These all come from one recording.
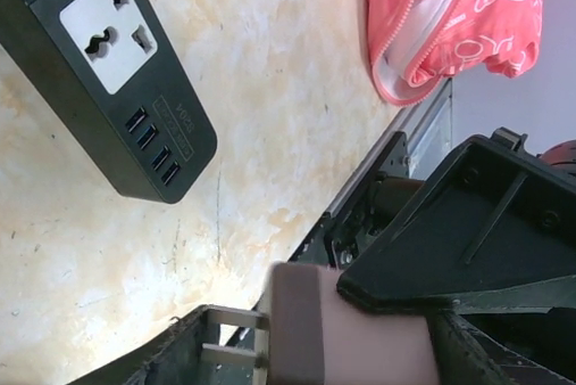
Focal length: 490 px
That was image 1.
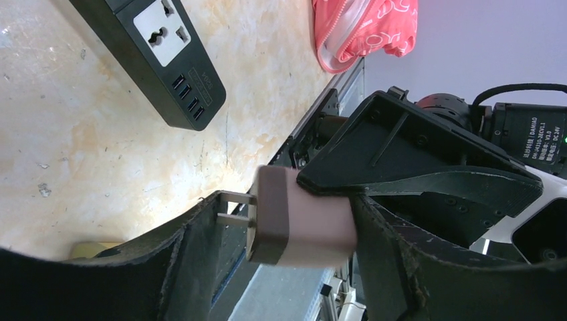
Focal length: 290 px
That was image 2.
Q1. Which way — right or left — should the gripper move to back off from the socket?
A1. Right.

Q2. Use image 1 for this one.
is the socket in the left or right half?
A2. Left.

